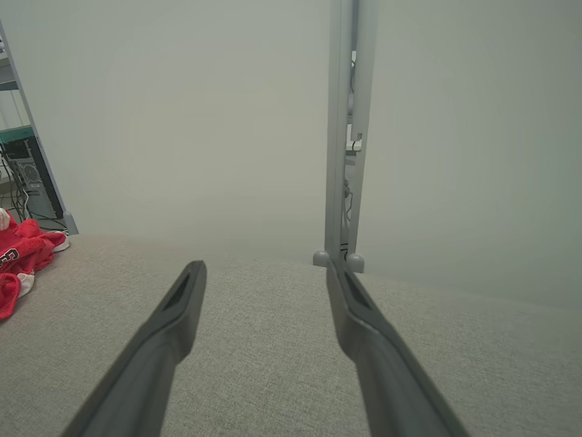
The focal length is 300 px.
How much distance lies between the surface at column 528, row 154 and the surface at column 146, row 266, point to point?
615 mm.
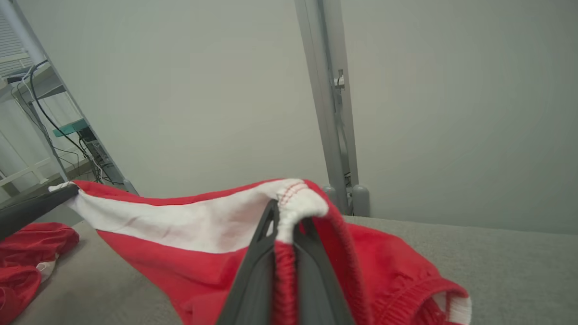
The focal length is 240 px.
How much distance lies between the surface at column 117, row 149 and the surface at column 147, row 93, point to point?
390 mm.
